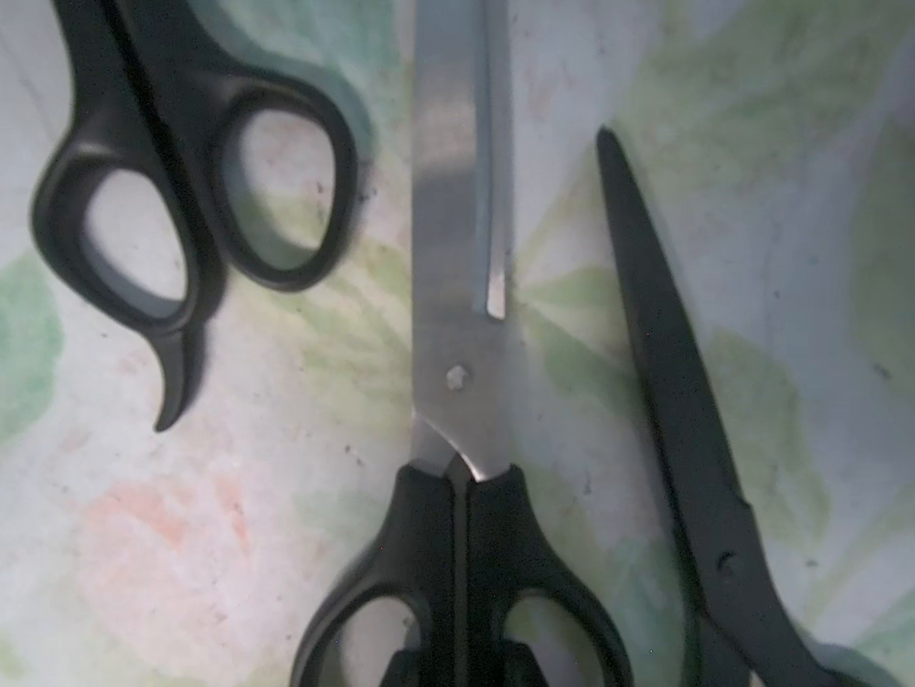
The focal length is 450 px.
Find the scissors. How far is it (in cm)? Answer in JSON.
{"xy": [169, 97], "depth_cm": 7.3}
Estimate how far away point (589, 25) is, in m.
0.08
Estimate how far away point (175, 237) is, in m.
0.08
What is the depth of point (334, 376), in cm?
8.7
